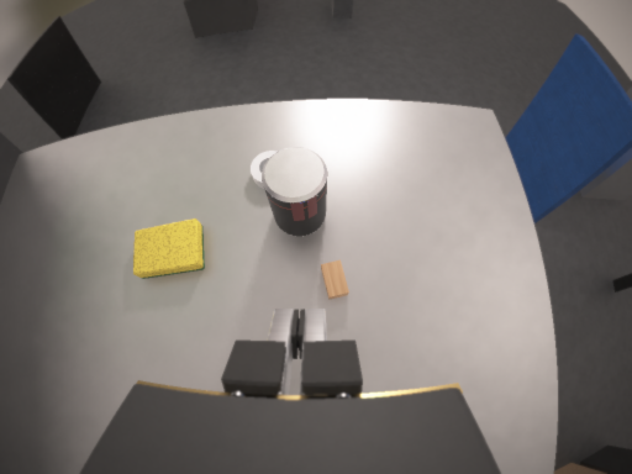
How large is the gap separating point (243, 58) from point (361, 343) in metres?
2.148

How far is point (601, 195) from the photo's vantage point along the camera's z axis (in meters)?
1.410

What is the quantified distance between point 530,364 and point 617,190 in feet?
6.820

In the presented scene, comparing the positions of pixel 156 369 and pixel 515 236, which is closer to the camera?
pixel 156 369

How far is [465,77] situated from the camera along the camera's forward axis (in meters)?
1.805

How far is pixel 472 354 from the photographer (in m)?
0.354

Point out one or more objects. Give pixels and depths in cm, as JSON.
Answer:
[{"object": "can", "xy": [296, 189], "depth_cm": 32.0}, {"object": "block", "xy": [335, 279], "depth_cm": 37.5}, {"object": "sponge", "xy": [169, 249], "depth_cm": 38.6}]

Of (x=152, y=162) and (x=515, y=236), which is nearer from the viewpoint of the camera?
(x=515, y=236)

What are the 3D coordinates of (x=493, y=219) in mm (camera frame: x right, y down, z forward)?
(281, -28, 424)

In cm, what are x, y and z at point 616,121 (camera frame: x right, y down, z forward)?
(115.5, -44.4, 69.0)

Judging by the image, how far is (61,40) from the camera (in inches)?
51.45

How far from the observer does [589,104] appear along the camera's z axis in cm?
81.8

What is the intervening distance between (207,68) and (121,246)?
194.5 cm

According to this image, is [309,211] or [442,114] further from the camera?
[442,114]

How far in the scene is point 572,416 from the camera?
3.290 feet

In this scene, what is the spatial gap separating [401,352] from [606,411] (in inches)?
76.00

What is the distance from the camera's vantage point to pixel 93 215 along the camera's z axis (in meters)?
0.439

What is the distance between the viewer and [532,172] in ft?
4.302
